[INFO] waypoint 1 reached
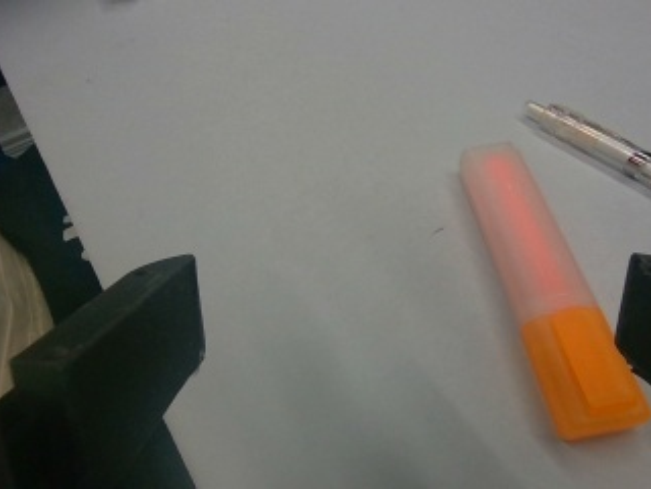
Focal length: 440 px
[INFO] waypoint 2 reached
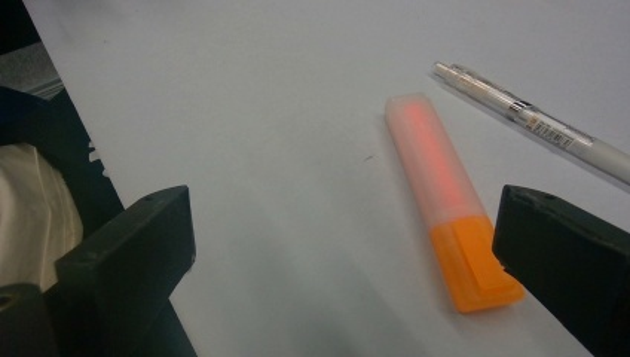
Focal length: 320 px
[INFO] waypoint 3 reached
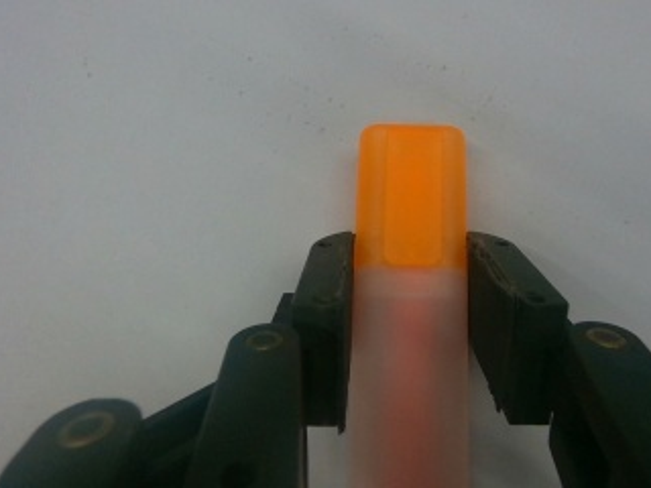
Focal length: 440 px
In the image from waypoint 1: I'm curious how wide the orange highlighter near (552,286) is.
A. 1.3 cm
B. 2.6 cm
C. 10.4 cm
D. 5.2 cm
B
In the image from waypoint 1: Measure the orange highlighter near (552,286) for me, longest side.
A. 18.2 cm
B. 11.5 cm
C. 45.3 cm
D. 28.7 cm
B
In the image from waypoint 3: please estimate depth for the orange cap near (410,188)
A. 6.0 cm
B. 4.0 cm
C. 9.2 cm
C
